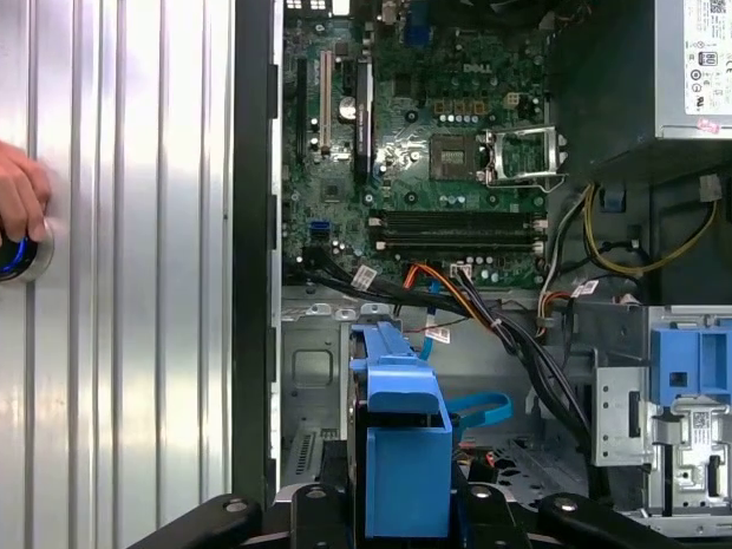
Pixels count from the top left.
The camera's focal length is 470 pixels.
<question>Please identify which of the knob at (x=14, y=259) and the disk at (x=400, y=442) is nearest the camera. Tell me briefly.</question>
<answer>Looks like the disk.</answer>
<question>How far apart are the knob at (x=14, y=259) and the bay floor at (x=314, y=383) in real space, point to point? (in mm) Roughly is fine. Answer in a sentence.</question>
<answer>They're about 283 mm apart.</answer>
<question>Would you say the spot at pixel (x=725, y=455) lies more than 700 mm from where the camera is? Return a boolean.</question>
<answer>false</answer>
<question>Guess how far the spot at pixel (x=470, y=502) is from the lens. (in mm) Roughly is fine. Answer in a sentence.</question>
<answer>The depth is 109 mm.</answer>
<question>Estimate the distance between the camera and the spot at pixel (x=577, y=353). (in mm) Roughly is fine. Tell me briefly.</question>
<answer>Maybe 375 mm.</answer>
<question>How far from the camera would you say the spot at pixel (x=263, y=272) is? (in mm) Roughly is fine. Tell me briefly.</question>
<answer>Somewhere near 263 mm.</answer>
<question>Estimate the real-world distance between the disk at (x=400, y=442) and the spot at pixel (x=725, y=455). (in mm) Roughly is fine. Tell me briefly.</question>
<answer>roughly 290 mm</answer>
